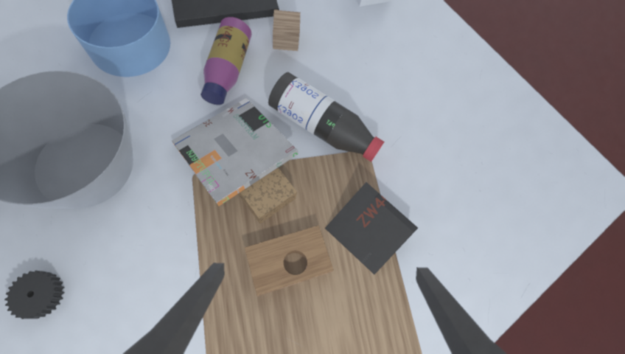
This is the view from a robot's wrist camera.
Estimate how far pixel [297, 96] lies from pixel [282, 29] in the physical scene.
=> 11.5 centimetres
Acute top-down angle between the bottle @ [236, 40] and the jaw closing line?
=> 80 deg
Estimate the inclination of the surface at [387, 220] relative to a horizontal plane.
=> 26 deg
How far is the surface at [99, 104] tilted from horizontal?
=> 76 deg
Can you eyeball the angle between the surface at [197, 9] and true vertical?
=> 90 deg
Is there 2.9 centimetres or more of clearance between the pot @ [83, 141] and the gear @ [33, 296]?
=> Yes
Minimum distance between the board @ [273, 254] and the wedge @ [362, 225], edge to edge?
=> 0.9 centimetres
